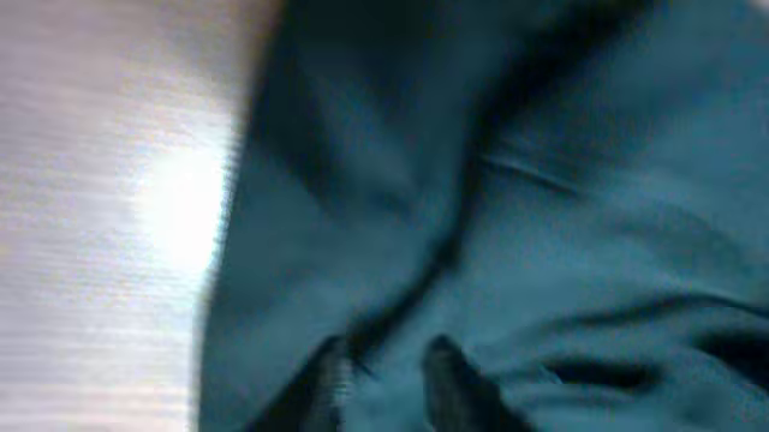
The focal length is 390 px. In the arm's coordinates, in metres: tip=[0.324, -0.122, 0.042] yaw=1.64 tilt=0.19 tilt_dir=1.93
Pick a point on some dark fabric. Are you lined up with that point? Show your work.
Dark fabric: at (502, 190)
Where the gripper would land: (359, 257)
Gap right in the image ~ 0.050 m
Gap up in the image ~ 0.024 m
Image right, in the arm's axes = (cos(yaw), sin(yaw)) = (cos(1.64), sin(1.64)) = (-0.069, 0.998)
Image up, in the arm's axes = (-sin(yaw), cos(yaw)) = (-0.998, -0.069)
Move = gap right * image right + gap up * image up = 0.050 * (-0.069, 0.998) + 0.024 * (-0.998, -0.069) = (-0.027, 0.048) m
Target = tip + move = (0.324, -0.122) + (-0.027, 0.048) = (0.297, -0.074) m
Distance to move = sqrt((-0.027)**2 + 0.048**2) = 0.055 m
Lined up (within 0.02 m)? 0.055 >= 0.02, so no
